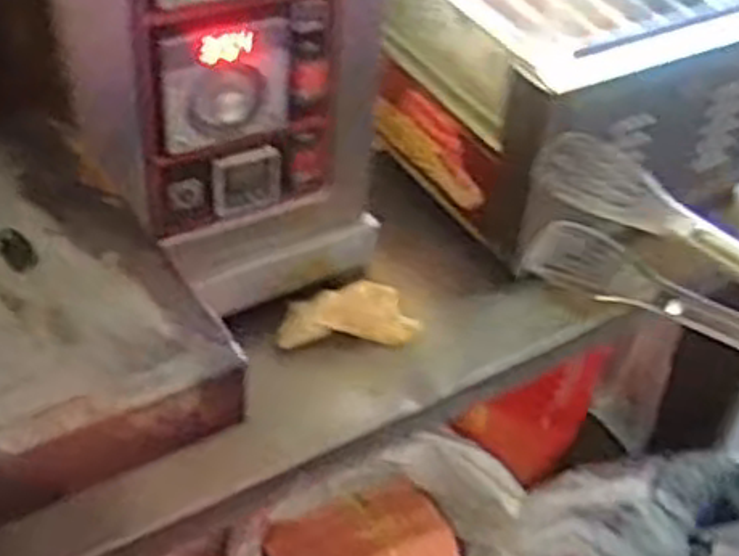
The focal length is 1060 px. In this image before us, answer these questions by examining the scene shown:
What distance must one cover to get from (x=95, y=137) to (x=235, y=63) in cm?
11.1

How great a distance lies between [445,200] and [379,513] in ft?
1.429

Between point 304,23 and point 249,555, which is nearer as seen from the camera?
point 304,23

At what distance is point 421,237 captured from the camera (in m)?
1.001

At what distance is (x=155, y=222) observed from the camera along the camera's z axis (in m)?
0.809

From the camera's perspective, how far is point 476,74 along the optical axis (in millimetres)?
919

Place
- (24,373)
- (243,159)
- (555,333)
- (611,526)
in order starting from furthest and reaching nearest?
(611,526) → (555,333) → (243,159) → (24,373)

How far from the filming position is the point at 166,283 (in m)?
0.595

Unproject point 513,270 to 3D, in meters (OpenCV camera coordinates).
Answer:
(0.134, -0.007, 0.978)

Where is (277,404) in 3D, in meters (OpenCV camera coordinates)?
(-0.074, 0.102, 0.858)

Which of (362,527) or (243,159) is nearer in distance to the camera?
(243,159)

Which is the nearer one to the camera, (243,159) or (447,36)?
(243,159)

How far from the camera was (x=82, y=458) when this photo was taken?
0.529 meters

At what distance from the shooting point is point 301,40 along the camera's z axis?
2.514 feet

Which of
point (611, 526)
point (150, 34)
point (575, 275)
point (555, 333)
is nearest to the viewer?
point (575, 275)

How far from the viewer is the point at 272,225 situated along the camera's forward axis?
0.860 meters

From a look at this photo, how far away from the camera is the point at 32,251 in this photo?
61.1cm

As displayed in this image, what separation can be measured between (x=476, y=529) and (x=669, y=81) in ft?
1.911

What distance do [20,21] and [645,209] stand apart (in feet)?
1.385

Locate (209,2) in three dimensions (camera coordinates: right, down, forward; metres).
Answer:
(-0.102, -0.177, 0.694)

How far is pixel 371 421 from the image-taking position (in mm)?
858

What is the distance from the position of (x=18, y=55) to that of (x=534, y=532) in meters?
0.666

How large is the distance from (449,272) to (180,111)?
0.331 meters
